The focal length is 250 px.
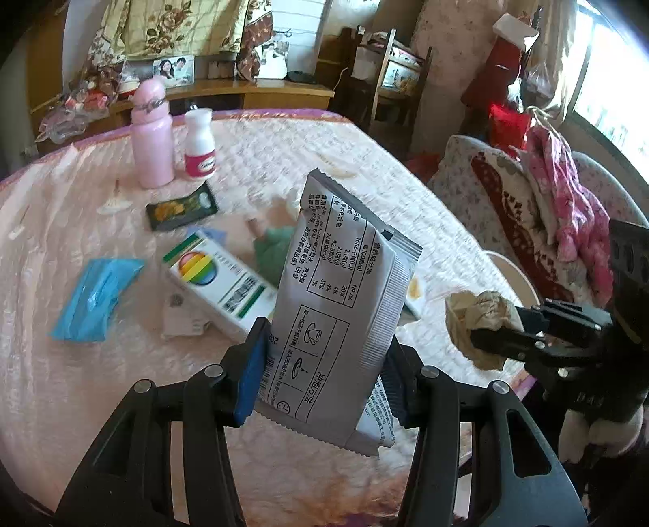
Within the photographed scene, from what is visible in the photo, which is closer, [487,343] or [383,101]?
[487,343]

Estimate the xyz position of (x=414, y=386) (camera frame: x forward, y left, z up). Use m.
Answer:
(0.071, -0.031, -0.040)

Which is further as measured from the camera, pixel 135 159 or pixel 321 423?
pixel 135 159

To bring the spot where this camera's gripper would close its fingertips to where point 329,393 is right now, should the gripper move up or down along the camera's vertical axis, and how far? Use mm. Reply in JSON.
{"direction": "down", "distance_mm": 18}

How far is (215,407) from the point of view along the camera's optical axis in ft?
0.203

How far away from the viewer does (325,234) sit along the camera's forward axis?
0.340 feet

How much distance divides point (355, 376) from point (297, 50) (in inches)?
72.10

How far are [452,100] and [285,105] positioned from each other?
3.723 feet

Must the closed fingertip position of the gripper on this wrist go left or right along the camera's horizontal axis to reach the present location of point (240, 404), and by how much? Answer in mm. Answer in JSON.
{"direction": "left", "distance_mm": 25}

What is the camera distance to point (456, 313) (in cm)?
15.1

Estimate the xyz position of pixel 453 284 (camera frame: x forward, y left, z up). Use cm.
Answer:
(30.4, -17.9, -2.7)

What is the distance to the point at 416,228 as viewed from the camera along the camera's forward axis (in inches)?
14.50

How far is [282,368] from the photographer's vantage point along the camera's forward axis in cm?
9.9

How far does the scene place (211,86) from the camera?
99.9cm

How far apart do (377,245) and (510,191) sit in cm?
92.3

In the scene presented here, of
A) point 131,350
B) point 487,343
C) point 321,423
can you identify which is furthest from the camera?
point 131,350

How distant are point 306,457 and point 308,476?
0.017m

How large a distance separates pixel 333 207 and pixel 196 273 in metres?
0.133

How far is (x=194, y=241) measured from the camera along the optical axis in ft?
0.646

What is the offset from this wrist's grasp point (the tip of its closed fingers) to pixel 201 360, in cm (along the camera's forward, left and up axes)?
(5.2, 10.0, -4.6)

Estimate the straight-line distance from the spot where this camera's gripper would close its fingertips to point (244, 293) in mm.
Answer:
89

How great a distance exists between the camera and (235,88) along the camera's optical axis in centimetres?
103.3

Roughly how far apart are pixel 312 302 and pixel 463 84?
1917 millimetres

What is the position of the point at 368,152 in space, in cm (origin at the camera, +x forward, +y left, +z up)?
(53.5, -11.2, 26.2)

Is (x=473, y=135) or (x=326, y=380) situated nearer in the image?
(x=326, y=380)

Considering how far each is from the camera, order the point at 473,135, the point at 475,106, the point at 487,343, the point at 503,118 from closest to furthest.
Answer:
the point at 487,343
the point at 503,118
the point at 475,106
the point at 473,135

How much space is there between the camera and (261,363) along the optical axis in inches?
3.79
